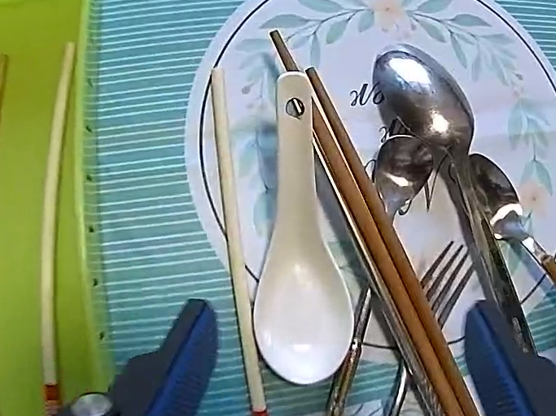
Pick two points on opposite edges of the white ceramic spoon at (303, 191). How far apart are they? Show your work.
Actual size ~ 12.3 cm
Edge pixels: (303, 74), (303, 383)
Size in pixels = 383 - 74 = 309 px
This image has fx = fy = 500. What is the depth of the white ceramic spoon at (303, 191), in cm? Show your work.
Distance from the camera = focal length * actual size / size in pixels = 500 * 12.3 / 309 = 19.9 cm
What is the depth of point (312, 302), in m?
0.20
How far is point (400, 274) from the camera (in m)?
0.20
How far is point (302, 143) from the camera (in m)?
0.19
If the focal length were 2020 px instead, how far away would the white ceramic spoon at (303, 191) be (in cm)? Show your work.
Distance from the camera = focal length * actual size / size in pixels = 2020 * 12.3 / 309 = 80.4 cm
